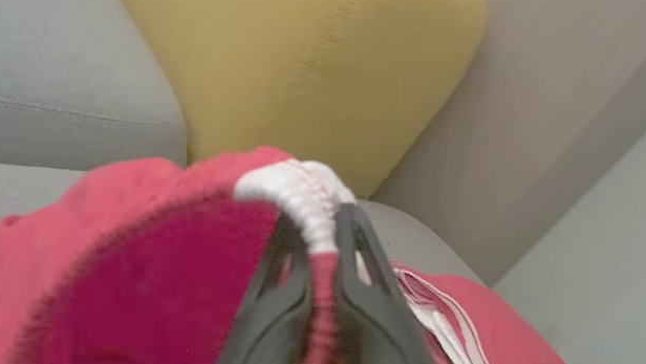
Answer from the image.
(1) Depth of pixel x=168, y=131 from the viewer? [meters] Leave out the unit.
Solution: 0.634
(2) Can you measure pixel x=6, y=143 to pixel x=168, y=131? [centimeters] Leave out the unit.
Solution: 18.7
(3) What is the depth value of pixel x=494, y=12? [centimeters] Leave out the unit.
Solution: 75.1
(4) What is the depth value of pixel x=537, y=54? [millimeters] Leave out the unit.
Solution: 705
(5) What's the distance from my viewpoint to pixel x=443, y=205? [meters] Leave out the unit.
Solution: 0.790
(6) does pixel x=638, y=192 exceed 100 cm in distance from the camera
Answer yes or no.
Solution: no
